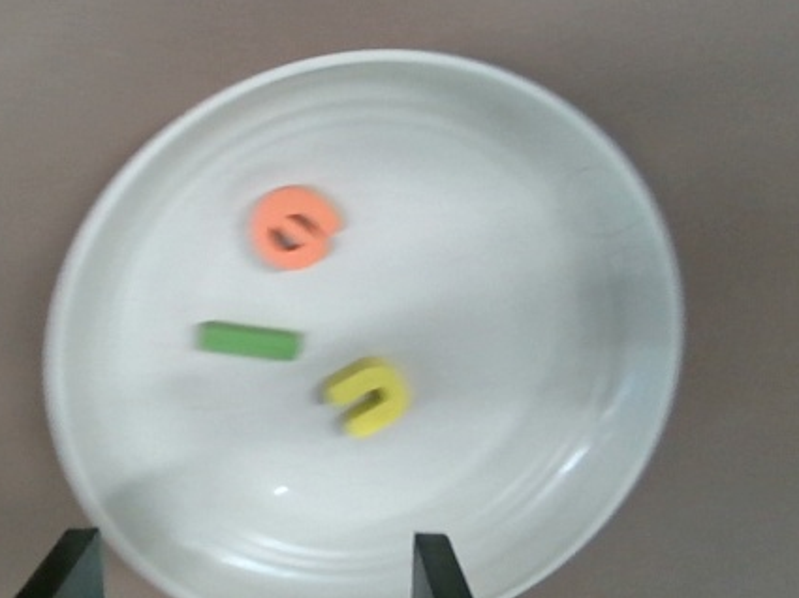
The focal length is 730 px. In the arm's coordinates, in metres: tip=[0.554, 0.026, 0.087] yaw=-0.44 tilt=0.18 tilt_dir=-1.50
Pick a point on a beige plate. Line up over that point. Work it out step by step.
Beige plate: at (361, 339)
Where the gripper would land: (250, 407)
Error right in the image ≈ 0.038 m
Error up in the image ≈ 0.022 m
Image right, in the arm's axes = (cos(yaw), sin(yaw)) = (cos(-0.44), sin(-0.44)) = (0.905, -0.426)
Image up, in the arm's axes = (-sin(yaw), cos(yaw)) = (0.426, 0.905)
Move = error right × image right + error up × image up = 0.038 × (0.905, -0.426) + 0.022 × (0.426, 0.905) = (0.044, 0.004) m
New position = tip + move = (0.554, 0.026) + (0.044, 0.004) = (0.598, 0.030) m
Length of the move = √(0.044² + 0.004²) = 0.044 m
Lined up before moving (within 0.02 m)? 0.044 ≥ 0.02, so no
